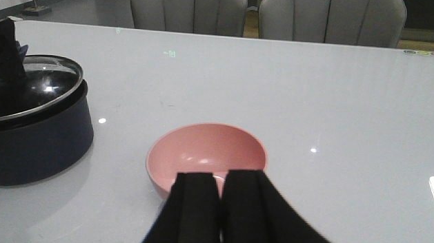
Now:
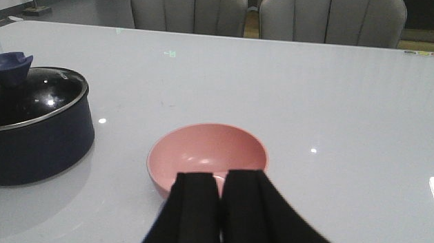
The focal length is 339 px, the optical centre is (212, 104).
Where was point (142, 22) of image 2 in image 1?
[142, 22]
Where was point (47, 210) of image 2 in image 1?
[46, 211]
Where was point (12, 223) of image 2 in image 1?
[11, 223]
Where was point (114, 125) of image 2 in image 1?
[114, 125]
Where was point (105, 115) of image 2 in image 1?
[104, 115]
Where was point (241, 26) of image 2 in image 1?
[240, 26]
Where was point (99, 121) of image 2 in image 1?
[99, 121]
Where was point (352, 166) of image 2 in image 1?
[352, 166]
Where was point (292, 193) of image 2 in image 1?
[292, 192]
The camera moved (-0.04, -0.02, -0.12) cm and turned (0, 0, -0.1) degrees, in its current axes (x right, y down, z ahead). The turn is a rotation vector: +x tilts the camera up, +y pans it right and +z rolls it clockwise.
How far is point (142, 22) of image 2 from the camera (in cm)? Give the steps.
Same point in image 1: (142, 22)
Lens distortion: small
With the camera's turn undone = (142, 22) rotated by (0, 0, 0.1) degrees = (142, 22)
Disparity in x = 142 - 142 = 0 px, too small to triangulate
Depth ≈ 140.6 cm
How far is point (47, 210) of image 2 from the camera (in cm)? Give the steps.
Same point in image 1: (46, 211)
Lens distortion: small
With the camera's turn undone = (46, 211) rotated by (0, 0, 0.1) degrees = (46, 211)
Disparity in x = 46 - 47 = -1 px, too small to triangulate
Depth ≈ 39.1 cm
